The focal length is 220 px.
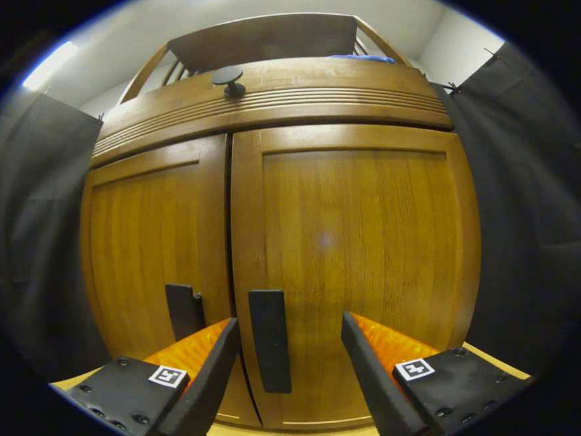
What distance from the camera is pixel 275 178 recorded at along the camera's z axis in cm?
21.3

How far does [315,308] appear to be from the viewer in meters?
0.195

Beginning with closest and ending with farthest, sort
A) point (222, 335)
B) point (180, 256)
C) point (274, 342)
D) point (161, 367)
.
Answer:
point (161, 367), point (222, 335), point (274, 342), point (180, 256)

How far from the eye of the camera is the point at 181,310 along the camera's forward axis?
17.1cm

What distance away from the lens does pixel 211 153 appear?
0.223 metres

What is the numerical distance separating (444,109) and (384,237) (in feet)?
0.769

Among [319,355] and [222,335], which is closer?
[222,335]

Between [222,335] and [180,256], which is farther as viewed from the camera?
[180,256]

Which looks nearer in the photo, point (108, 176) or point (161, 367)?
point (161, 367)

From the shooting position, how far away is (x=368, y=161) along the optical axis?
20.5 cm

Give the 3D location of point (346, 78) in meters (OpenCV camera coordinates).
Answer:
(0.077, -0.214, 0.225)

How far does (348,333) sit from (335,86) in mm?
297

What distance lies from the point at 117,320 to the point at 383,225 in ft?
1.311

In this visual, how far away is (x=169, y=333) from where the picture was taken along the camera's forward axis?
0.207 meters

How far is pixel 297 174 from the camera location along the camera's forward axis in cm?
21.1

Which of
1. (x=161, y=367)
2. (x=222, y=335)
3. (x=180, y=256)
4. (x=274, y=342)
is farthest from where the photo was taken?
(x=180, y=256)

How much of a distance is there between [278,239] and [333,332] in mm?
126

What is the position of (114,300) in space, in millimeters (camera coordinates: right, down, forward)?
(-262, 136, 216)

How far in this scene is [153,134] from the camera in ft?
0.770

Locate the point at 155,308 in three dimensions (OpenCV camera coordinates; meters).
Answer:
(-0.174, 0.130, 0.212)

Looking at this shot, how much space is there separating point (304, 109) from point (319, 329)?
273 millimetres

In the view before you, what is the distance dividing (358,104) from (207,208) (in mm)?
223

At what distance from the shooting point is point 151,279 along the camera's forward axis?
215mm
